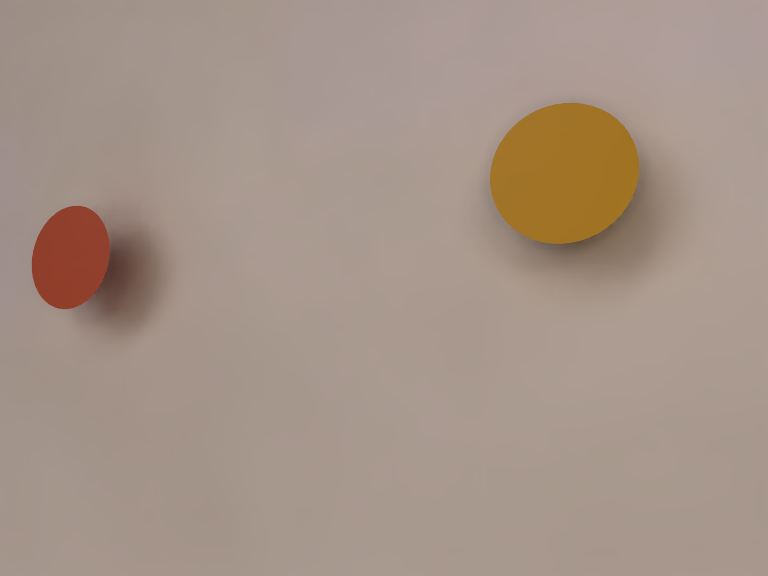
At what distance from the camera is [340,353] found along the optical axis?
385mm

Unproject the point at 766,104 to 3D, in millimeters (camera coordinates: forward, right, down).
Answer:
(314, 188, -90)

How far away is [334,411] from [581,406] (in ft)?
0.465

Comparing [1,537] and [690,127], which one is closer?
[690,127]

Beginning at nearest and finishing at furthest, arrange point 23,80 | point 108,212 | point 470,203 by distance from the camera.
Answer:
point 470,203 < point 108,212 < point 23,80

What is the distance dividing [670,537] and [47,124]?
0.514 meters

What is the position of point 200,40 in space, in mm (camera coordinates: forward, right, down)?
(456, -131, -177)

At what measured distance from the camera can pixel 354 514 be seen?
36.9cm

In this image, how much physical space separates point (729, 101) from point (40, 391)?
0.485 metres

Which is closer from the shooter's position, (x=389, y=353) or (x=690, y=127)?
(x=690, y=127)

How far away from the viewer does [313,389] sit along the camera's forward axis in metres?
0.389

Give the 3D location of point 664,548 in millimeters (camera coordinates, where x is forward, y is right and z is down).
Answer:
(307, 135, 125)

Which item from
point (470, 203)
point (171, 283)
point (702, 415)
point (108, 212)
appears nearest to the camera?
point (702, 415)

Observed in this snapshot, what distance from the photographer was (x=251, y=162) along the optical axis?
427 millimetres

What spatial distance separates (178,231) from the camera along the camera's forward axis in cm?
44.3

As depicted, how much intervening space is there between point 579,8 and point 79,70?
1.232 ft

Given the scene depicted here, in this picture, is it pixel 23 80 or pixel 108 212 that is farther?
pixel 23 80

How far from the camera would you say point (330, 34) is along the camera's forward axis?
0.415 meters

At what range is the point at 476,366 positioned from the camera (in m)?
0.352

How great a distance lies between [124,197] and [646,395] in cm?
37.2

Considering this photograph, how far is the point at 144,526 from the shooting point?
424 millimetres

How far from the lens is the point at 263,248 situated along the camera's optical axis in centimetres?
41.5

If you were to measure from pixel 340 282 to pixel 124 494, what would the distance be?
0.692 feet
